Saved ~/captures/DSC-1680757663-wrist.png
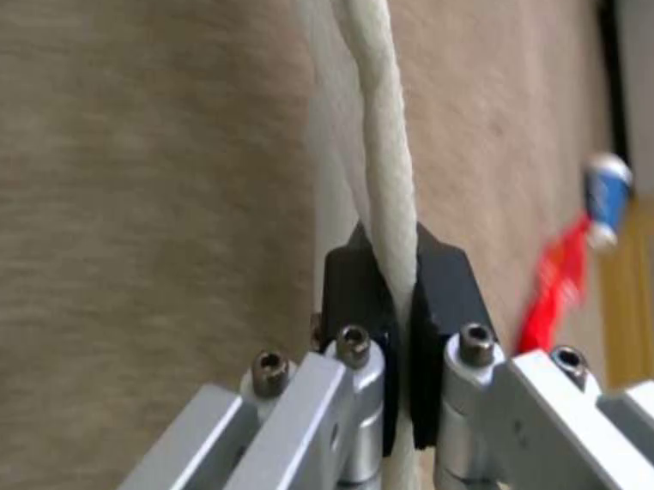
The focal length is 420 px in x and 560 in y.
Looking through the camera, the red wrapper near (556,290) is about 39 cm away.
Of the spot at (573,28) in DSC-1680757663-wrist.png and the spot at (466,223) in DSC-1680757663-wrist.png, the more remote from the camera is the spot at (573,28) in DSC-1680757663-wrist.png.
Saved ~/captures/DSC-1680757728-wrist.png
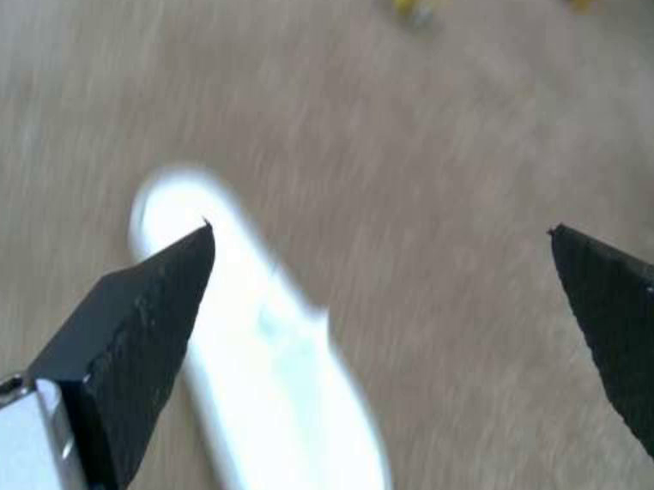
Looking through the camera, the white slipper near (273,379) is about 28 cm away.
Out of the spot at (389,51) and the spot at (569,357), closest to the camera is the spot at (569,357).
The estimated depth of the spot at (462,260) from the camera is 42 cm.
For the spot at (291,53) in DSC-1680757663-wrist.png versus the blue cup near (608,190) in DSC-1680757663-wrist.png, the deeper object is the blue cup near (608,190) in DSC-1680757663-wrist.png.
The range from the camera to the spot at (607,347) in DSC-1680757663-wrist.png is 82 cm.
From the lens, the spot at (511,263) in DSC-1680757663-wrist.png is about 37 cm away.
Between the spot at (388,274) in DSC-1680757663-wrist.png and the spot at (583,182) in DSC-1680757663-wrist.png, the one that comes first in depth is the spot at (388,274) in DSC-1680757663-wrist.png.
